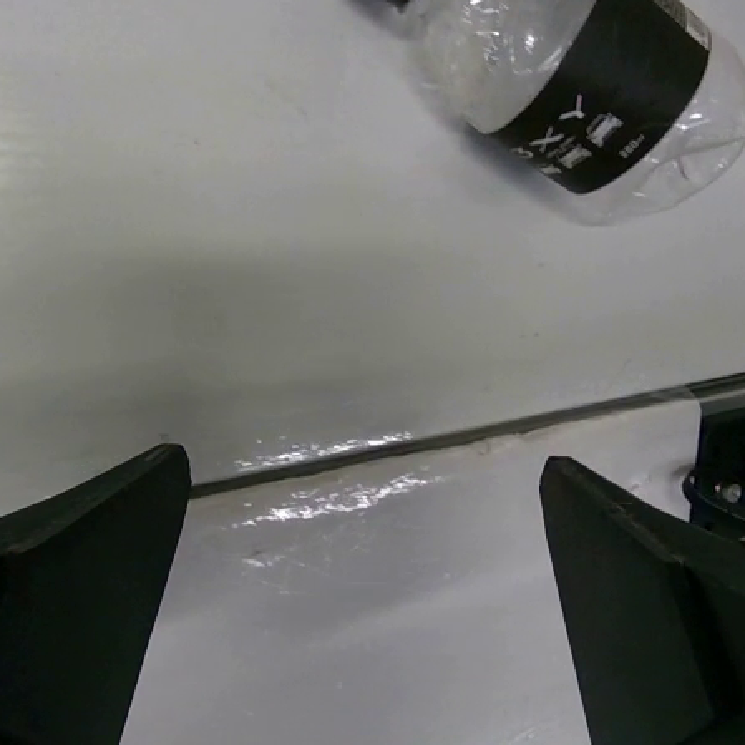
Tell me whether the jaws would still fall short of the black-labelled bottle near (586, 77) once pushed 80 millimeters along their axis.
yep
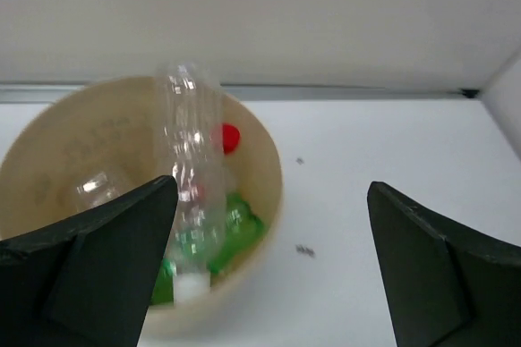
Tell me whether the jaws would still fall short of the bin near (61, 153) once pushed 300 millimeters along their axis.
nope
